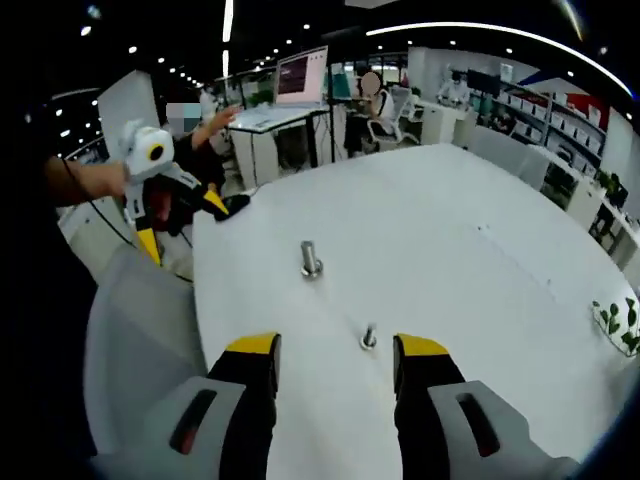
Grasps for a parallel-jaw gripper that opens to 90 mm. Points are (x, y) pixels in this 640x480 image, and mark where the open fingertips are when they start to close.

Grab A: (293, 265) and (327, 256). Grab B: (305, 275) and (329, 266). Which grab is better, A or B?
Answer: A

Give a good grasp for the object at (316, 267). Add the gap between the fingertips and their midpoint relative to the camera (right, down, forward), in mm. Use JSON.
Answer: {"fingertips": [[294, 265], [325, 252]], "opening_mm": 52, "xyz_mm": [-26, 21, 318]}

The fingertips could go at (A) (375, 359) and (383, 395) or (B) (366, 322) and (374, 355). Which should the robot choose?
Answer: B

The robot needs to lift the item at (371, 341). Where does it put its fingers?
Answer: [[354, 336], [382, 342]]

